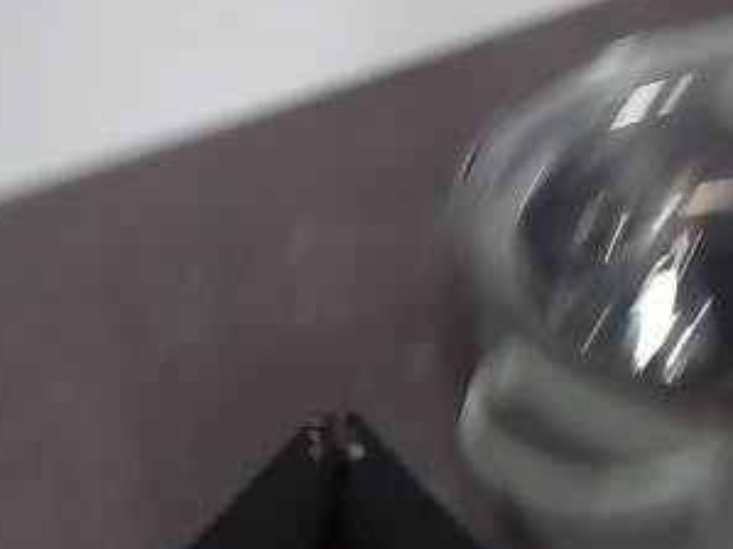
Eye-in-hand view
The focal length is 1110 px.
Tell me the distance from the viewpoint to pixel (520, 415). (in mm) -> Roughly 328 mm
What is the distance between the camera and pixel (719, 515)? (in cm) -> Roughly 29.1 cm
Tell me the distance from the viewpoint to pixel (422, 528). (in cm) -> Roughly 10.2 cm
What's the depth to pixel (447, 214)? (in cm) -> Roughly 64.0 cm
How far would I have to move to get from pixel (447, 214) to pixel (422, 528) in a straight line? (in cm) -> Roughly 54.3 cm
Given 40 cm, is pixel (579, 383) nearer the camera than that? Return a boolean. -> True
